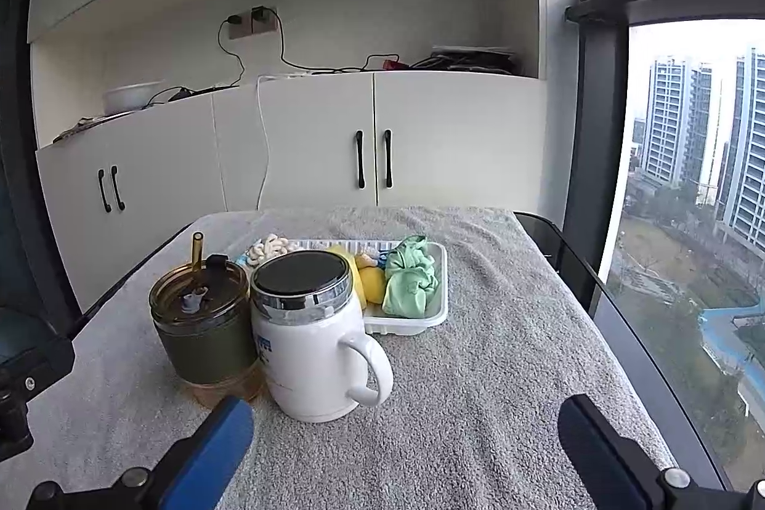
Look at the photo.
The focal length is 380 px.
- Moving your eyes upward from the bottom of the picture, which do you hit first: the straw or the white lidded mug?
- the white lidded mug
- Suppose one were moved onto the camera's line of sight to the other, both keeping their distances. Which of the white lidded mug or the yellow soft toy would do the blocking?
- the white lidded mug
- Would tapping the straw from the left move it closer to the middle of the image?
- yes
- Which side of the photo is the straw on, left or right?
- left
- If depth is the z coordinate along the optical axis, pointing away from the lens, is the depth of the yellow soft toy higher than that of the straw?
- yes
